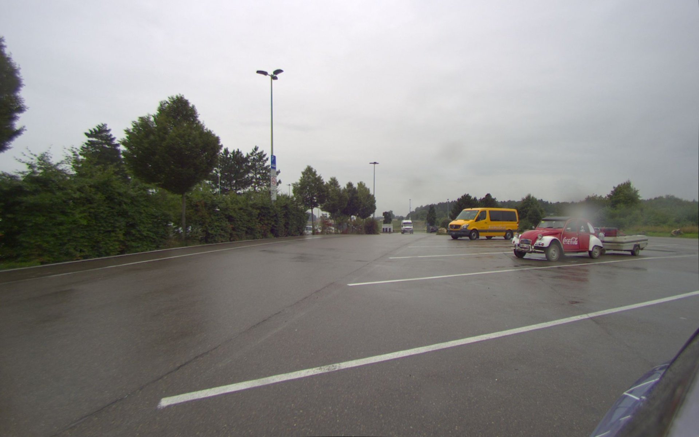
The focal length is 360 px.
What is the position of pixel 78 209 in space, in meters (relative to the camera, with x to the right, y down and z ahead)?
(-7.94, -0.12, 10.76)

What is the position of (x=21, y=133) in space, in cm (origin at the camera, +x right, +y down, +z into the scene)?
(-850, -204, 949)

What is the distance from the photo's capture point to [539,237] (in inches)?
487

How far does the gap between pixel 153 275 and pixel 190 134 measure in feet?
27.8

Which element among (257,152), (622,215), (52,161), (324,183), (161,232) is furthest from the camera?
(622,215)

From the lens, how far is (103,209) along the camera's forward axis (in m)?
11.5

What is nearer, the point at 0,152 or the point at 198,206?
the point at 0,152

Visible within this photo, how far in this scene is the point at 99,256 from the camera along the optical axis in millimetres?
11402

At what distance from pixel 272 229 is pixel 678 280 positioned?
61.6 ft

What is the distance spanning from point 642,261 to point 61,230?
17929mm

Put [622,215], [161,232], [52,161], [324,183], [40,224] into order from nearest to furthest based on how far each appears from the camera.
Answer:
1. [40,224]
2. [52,161]
3. [161,232]
4. [324,183]
5. [622,215]

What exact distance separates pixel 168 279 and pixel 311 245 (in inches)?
340

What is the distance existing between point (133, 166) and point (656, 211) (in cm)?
7232

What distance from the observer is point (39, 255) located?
9.86 metres

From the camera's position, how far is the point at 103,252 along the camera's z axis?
11503mm

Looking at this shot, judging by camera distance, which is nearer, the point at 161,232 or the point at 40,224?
the point at 40,224

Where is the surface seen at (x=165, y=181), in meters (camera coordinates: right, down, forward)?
(-7.45, -1.33, 15.05)

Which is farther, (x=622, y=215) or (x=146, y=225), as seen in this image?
(x=622, y=215)

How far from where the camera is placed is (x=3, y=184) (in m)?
9.39

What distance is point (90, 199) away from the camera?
36.8 feet

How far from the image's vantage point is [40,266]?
31.6ft

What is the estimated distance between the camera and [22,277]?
7810 mm

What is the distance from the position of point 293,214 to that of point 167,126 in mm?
11546
